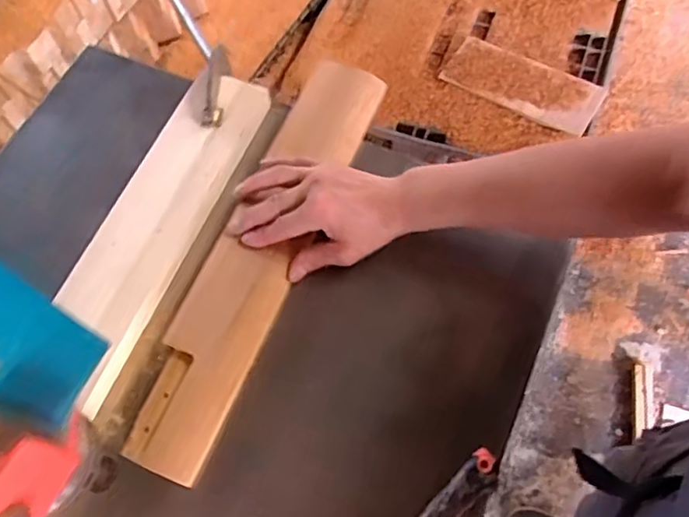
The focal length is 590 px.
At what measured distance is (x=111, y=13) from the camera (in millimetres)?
1333

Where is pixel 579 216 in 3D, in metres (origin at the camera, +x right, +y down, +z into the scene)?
(0.192, -0.034, 0.486)

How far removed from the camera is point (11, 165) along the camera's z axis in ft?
2.214

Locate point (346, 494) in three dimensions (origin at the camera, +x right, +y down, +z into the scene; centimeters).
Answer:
(0.2, 19.9, 49.8)

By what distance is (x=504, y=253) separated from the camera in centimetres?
56.1

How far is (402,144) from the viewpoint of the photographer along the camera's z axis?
1.534 metres

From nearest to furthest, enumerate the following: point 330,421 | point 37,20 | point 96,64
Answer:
1. point 330,421
2. point 96,64
3. point 37,20

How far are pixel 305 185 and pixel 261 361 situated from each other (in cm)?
16.3

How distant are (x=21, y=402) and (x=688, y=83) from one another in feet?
6.500

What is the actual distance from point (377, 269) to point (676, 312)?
3.929 feet

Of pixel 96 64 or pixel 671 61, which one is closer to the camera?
pixel 96 64

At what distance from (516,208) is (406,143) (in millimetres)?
1057

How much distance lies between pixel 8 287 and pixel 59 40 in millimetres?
1212

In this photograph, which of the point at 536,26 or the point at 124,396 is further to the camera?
the point at 536,26

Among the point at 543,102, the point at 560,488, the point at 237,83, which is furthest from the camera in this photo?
the point at 543,102

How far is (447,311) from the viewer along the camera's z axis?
552 millimetres

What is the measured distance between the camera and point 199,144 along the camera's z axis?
62.9 cm

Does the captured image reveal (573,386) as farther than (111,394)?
Yes

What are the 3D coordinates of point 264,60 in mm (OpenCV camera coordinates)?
(-235, -580, 1729)

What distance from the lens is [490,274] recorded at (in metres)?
0.557

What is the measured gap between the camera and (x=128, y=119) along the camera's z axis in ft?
2.187

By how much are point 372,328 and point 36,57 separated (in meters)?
1.008

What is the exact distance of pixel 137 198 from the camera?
60.8cm
